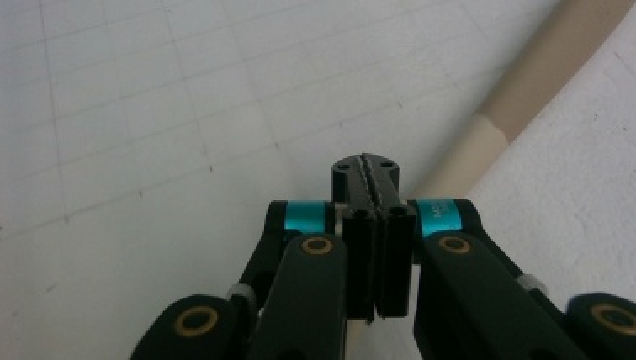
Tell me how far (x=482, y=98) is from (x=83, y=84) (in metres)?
0.151

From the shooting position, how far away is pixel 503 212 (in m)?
0.118

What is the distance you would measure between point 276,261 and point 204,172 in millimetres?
61

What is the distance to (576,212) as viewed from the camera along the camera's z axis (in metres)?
0.118

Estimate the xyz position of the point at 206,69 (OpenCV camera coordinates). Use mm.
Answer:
(-43, -43, 141)

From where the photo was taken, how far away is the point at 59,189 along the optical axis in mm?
123

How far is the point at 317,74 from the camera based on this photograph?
139 millimetres

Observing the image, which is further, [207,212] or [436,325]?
[207,212]

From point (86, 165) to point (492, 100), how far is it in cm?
14.6

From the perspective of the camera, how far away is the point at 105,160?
0.127 metres

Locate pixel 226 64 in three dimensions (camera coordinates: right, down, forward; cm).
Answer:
(-3.5, -4.5, 14.2)

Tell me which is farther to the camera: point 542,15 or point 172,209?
point 542,15

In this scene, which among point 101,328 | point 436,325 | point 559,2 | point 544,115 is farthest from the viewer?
point 559,2

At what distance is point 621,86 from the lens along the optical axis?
13.6cm

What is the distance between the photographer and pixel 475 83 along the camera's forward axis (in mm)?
137

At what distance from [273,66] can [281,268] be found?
98 millimetres

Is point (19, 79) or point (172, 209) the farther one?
point (19, 79)

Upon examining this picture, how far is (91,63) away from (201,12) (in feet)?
0.155

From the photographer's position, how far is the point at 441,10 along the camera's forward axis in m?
0.152

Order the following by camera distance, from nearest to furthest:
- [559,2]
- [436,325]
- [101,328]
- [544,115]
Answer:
[436,325], [101,328], [544,115], [559,2]

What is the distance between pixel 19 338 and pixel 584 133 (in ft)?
0.632

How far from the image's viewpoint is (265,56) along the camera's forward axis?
143 millimetres

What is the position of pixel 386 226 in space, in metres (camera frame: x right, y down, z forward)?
(0.014, 0.009, 0.073)
